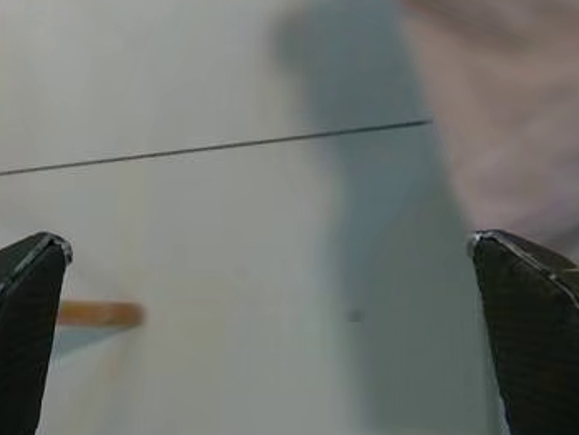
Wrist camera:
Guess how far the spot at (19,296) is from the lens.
It's roughly 9cm from the lens.
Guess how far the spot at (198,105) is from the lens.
It's roughly 75cm from the lens.
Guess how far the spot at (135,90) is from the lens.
It's roughly 78cm from the lens.
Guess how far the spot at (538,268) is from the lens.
It's roughly 10cm from the lens.
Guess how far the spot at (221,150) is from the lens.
It's roughly 72cm from the lens.
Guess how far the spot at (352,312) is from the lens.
It's roughly 61cm from the lens.
